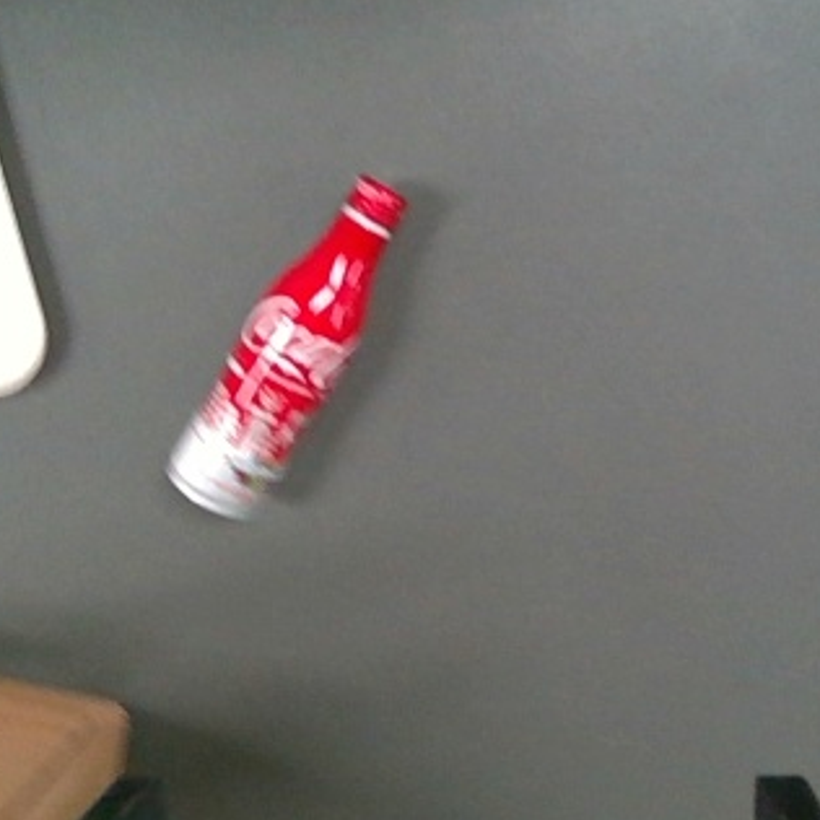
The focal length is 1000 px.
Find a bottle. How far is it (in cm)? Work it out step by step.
Pixel: (302, 333)
Edges: (202, 504), (386, 187)
Span in the image = √((386 - 202)² + (504 - 187)²) = 367 px
True span ≈ 18.5 cm
Depth = focal length × true span / span in the image = 1000 × 18.5 / 367 = 50.4 cm
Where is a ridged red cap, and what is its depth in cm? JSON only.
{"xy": [377, 198], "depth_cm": 49.2}
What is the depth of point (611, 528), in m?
0.569
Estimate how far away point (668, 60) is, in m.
0.515
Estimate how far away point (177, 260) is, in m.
0.532
